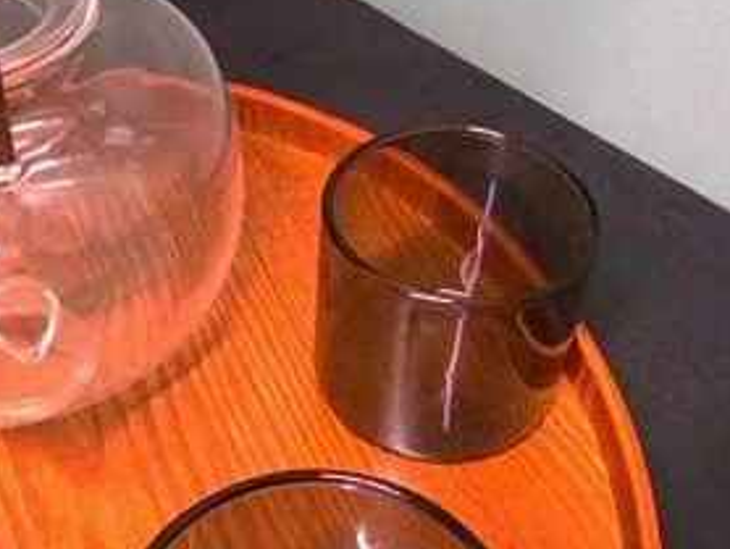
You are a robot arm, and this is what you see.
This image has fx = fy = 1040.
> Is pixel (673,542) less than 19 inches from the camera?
Yep.
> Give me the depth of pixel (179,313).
10.4 inches.
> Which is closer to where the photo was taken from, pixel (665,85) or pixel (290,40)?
Pixel (665,85).
